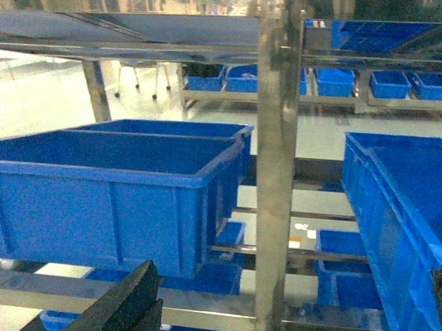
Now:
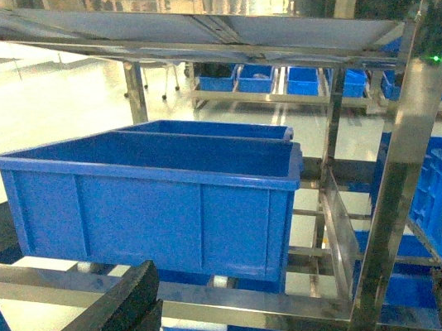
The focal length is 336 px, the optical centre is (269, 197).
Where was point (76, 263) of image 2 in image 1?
[0, 261]
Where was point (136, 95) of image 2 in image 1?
[96, 94]
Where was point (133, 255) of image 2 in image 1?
[54, 252]
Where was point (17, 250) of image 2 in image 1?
out of view
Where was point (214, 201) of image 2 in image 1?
[125, 198]
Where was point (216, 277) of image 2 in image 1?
hidden
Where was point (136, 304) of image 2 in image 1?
on the gripper
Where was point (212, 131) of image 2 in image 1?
[173, 130]
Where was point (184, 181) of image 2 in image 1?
[94, 179]
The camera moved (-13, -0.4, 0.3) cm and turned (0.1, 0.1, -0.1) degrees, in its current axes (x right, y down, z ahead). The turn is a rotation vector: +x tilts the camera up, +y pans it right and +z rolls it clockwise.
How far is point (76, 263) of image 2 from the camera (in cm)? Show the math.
In image 1: (0, 261)
Lens distortion: small
Corrected for the turn = (0, 261) rotated by (-0.1, -0.1, 0.1) degrees = (-1, 261)
Shift in x = -1 - 76 = -77 px
Pixels from centre = -1 - 269 = -270 px
Depth = (focal length · move right - pixels from centre · move ahead) / shift = (336 · (-13) - (-270) · 0.3) / (-77) = (-4368 - (-81)) / (-77) = -4287 / (-77) = 55.7 cm
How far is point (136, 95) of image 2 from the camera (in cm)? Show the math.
In image 1: (96, 94)
Lens distortion: small
Corrected for the turn = (96, 94) rotated by (-0.1, -0.1, 0.1) degrees = (96, 94)
Shift in x = 96 - 136 = -40 px
Pixels from centre = 96 - 269 = -173 px
Depth = (focal length · move right - pixels from centre · move ahead) / shift = (336 · (-13) - (-173) · 0.3) / (-40) = (-4368 - (-51.9)) / (-40) = -4316.1 / (-40) = 107.9 cm
